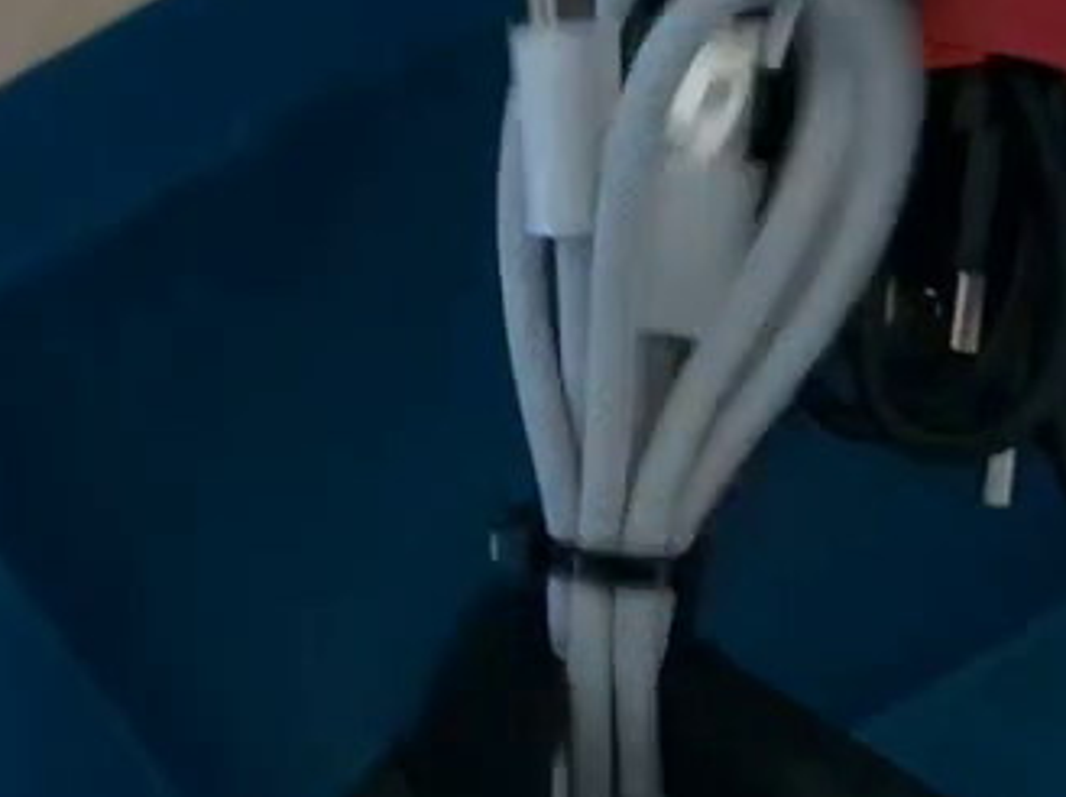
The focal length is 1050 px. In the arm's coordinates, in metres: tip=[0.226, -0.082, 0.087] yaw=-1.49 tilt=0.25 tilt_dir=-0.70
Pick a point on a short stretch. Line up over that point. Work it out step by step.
Short stretch: at (601, 737)
Spot straight below the gripper: (478, 520)
Offset right in the picture ≈ -0.004 m
Offset up in the picture ≈ 0.000 m
Picture right, in the arm's axes = (cos(yaw), sin(yaw)) = (cos(-1.49), sin(-1.49)) = (0.081, -0.997)
Picture up, in the arm's axes = (-sin(yaw), cos(yaw)) = (0.997, 0.081)
Move = offset right × picture right + offset up × picture up = -0.004 × (0.081, -0.997) + 0.000 × (0.997, 0.081) = (0.000, 0.004) m
New position = tip + move = (0.226, -0.082) + (0.000, 0.004) = (0.226, -0.078) m
Distance to move = √(0.000² + 0.004²) = 0.004 m
Lined up to begin with (within 0.02 m)? 0.004 < 0.02, so yes
